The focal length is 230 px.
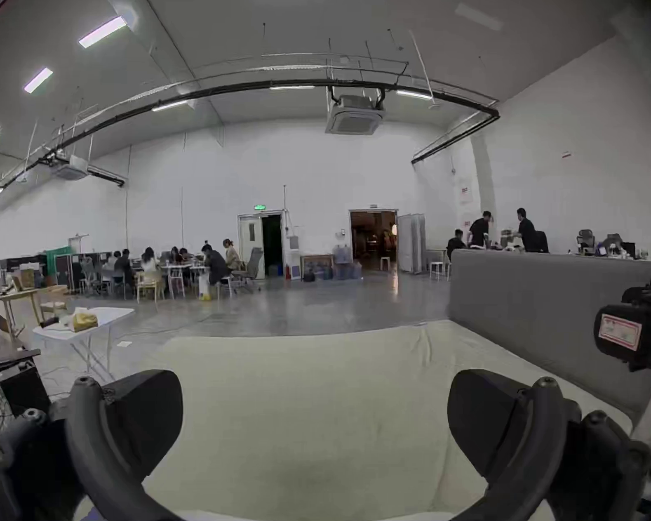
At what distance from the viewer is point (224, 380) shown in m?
0.93

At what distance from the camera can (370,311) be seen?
373.1cm

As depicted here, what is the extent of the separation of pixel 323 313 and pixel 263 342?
2457 mm

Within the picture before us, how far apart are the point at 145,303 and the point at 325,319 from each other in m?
3.98

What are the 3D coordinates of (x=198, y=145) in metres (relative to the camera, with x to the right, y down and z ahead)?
(-4.341, -3.968, 6.654)

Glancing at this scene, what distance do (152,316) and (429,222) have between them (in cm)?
847.7

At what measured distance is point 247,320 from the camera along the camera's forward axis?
3.41 metres

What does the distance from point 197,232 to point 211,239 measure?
555 millimetres

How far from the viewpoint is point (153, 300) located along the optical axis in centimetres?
442.0

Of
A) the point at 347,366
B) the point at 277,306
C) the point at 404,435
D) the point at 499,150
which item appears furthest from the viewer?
the point at 499,150

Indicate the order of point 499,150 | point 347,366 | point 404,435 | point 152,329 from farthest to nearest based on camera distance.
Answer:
point 499,150 > point 152,329 > point 347,366 > point 404,435

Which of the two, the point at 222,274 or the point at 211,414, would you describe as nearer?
the point at 211,414

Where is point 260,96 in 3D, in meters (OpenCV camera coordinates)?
(-1.795, -4.670, 5.437)

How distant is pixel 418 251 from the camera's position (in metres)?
6.81

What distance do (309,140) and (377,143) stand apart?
7.827 ft

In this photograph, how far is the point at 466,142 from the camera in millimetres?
6799

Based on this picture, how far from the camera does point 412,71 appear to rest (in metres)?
4.22

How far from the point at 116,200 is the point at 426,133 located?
12.11 meters

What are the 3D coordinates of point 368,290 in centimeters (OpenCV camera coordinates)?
(99.1, 67.8, 528.8)

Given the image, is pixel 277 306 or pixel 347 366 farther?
pixel 277 306

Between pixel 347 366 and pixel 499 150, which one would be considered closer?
pixel 347 366

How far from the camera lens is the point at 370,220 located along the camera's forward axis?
8.19 meters

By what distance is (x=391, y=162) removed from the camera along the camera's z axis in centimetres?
754.2
